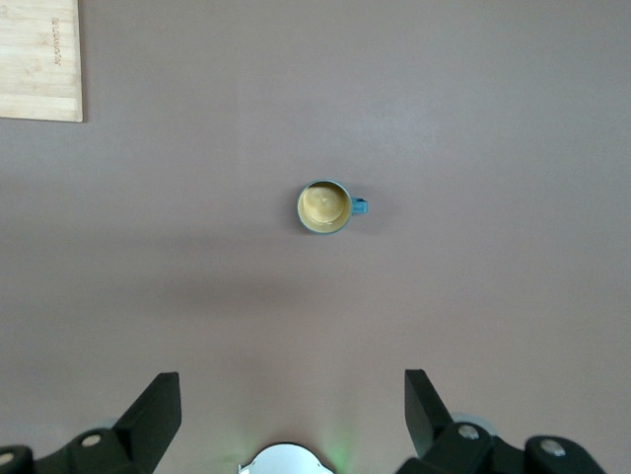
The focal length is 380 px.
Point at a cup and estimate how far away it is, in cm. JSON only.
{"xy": [327, 206], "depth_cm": 64.7}
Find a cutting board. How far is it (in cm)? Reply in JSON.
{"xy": [40, 58], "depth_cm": 61.6}
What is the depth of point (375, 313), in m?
0.68
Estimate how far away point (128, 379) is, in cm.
70.9
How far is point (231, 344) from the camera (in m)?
0.69
